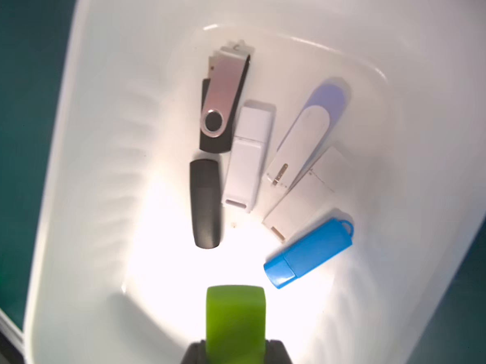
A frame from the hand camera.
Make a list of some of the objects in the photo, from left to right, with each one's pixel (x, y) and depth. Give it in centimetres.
1. white usb stick: [253, 127]; 16.1 cm
2. white usb stick: [317, 189]; 15.7 cm
3. white usb stick: [325, 105]; 14.9 cm
4. blue usb stick: [333, 236]; 15.3 cm

